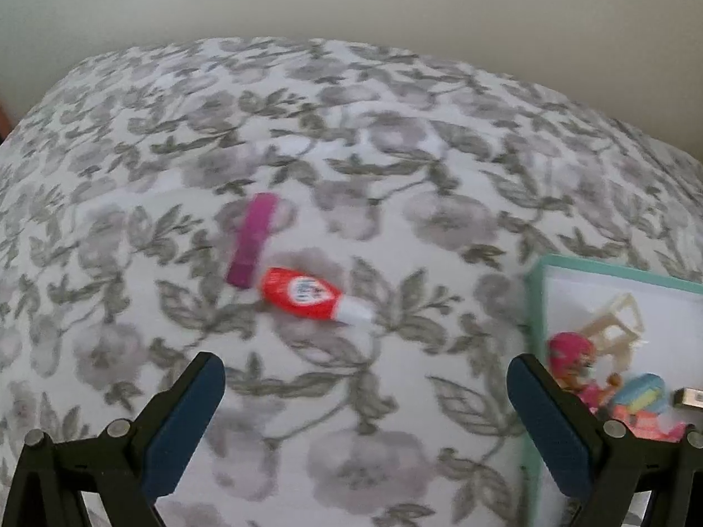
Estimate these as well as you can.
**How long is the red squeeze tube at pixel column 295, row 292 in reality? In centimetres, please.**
It's 8 centimetres long.

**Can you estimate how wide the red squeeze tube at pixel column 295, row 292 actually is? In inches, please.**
Just about 1 inch.

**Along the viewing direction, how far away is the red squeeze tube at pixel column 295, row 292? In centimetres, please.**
Roughly 21 centimetres.

